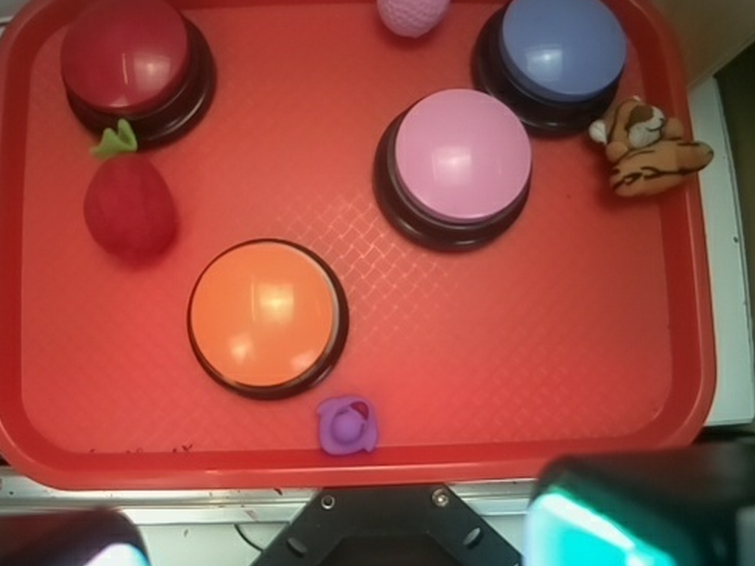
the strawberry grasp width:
1.8 in
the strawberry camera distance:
9.8 in
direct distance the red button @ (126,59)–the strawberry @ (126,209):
3.4 in
